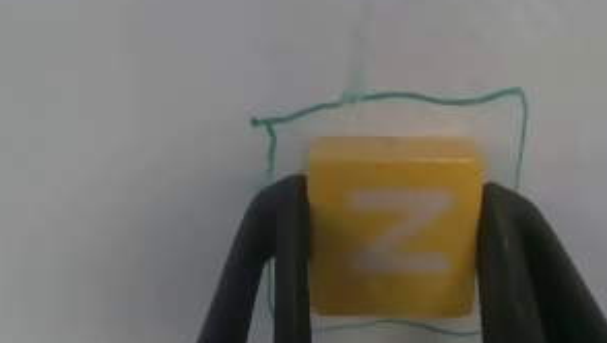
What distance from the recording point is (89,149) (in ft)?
0.435

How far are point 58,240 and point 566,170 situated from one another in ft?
0.335

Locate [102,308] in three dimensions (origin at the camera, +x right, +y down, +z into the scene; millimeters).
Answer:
(-43, 29, 143)

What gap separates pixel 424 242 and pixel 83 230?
0.226 ft

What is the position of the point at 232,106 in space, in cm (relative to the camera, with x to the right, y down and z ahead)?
(-1.3, -1.2, 12.8)

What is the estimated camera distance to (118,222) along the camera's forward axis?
13.6cm

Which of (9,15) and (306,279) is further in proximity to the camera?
(9,15)

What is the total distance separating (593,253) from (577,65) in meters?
0.038

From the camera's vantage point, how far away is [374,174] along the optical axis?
0.115m

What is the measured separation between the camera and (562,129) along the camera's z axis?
12.4 centimetres

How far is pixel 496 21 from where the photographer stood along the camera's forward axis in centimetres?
12.0

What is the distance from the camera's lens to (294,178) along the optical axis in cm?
12.1

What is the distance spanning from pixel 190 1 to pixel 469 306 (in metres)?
0.075

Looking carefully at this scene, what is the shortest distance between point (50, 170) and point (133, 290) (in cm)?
2.9

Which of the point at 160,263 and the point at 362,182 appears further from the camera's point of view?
the point at 160,263

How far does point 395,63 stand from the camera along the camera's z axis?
0.123 metres

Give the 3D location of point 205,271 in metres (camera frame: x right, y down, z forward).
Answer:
(-0.020, 0.021, 0.138)

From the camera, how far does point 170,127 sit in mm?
130

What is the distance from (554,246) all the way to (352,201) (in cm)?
3.5

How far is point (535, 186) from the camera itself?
128mm
